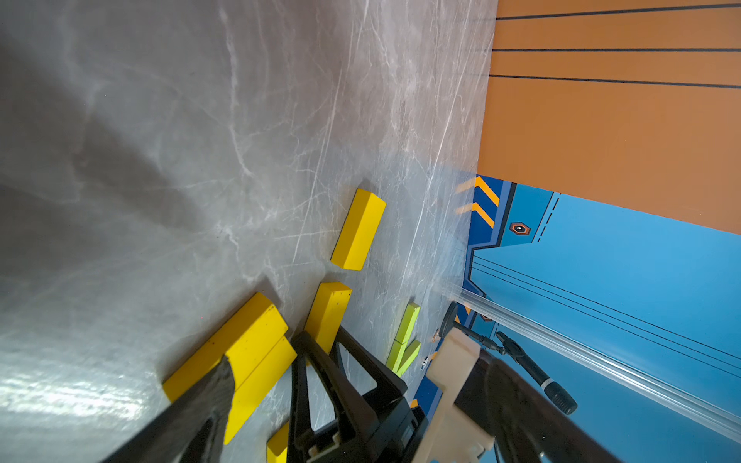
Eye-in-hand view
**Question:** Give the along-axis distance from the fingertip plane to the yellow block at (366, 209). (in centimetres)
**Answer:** 12.6 cm

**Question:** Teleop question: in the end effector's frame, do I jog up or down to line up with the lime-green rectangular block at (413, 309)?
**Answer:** down

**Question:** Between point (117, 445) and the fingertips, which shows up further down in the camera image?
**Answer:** point (117, 445)

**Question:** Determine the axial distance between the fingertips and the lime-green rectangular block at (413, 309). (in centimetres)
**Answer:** 25.9 cm

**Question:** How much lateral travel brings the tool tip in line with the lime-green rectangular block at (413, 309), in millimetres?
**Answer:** right by 83 mm

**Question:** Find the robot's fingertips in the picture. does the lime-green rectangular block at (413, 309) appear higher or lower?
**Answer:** higher

